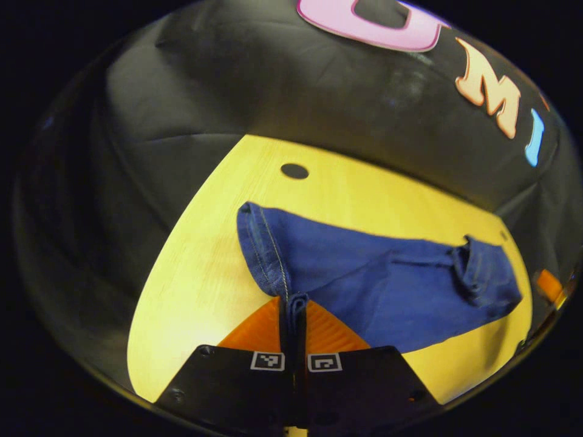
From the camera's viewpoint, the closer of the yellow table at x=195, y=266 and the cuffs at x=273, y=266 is the cuffs.
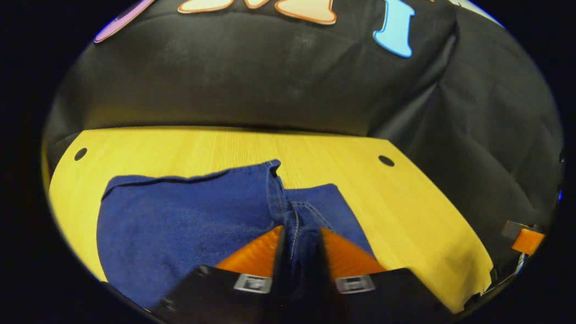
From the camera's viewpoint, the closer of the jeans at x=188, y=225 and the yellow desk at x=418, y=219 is the jeans.
